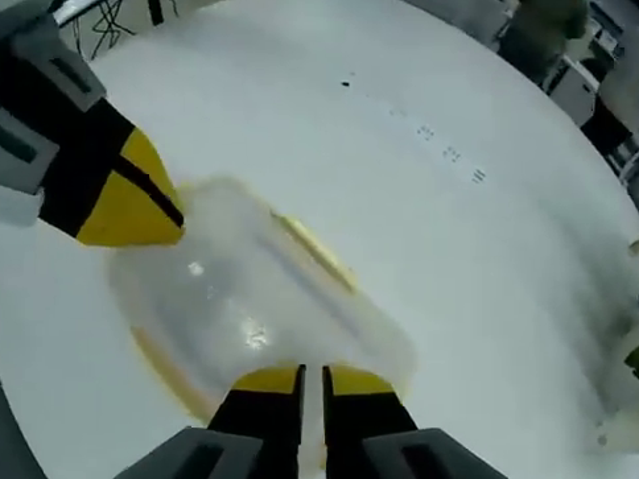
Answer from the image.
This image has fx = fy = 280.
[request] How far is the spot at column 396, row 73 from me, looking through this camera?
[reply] 36.9 centimetres.
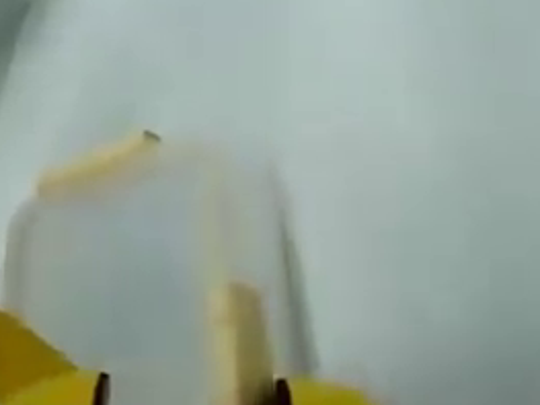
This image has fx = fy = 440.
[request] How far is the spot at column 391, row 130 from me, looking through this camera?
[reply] 18.8 centimetres.
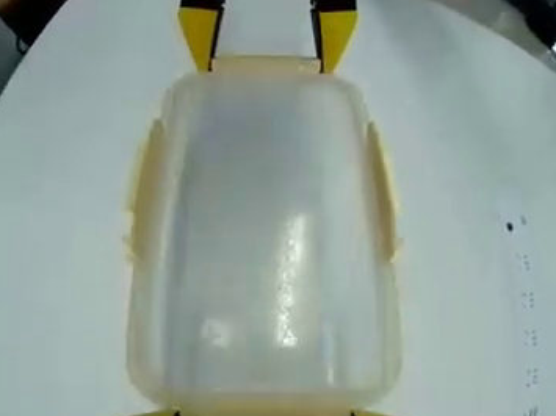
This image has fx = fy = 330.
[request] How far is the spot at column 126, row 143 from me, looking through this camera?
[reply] 26.1 centimetres.
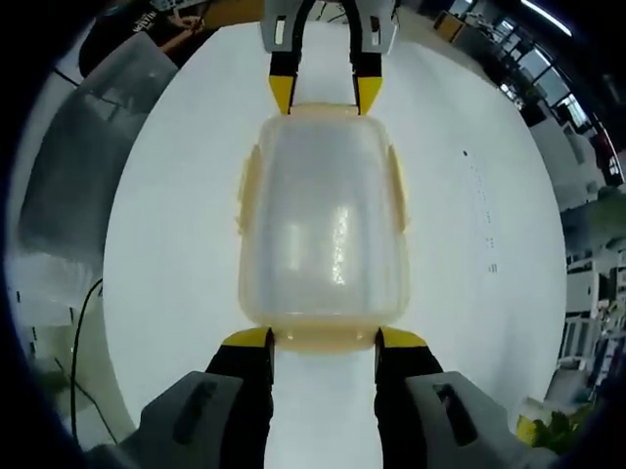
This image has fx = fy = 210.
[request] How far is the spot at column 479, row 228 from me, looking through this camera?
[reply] 25.2 centimetres.
